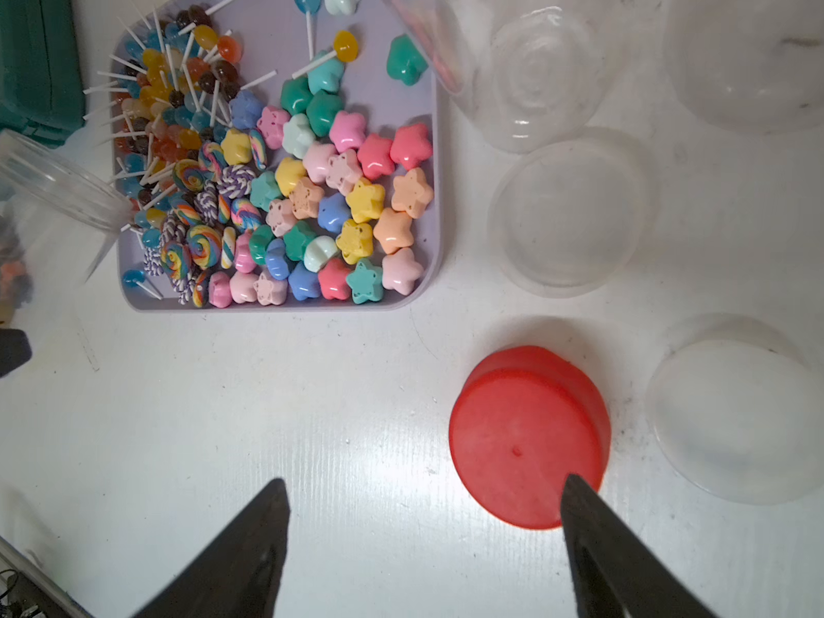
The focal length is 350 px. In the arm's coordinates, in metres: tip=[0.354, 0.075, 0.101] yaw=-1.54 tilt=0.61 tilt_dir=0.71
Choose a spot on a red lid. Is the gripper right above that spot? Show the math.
Red lid: at (517, 428)
Spot straight below the gripper: (476, 424)
Error right in the image: about 0.018 m
Error up in the image: about 0.001 m
Image right, in the arm's axes = (cos(yaw), sin(yaw)) = (cos(-1.54), sin(-1.54)) = (0.031, -1.000)
Image up, in the arm's axes = (-sin(yaw), cos(yaw)) = (1.000, 0.031)
Move = error right * image right + error up * image up = 0.018 * (0.031, -1.000) + 0.001 * (1.000, 0.031) = (0.002, -0.018) m
Goal = tip + move = (0.354, 0.075) + (0.002, -0.018) = (0.356, 0.057) m
Distance to move = sqrt(0.002^2 + (-0.018)^2) = 0.018 m
Lined up (within 0.02 m)? 0.018 < 0.02, so yes
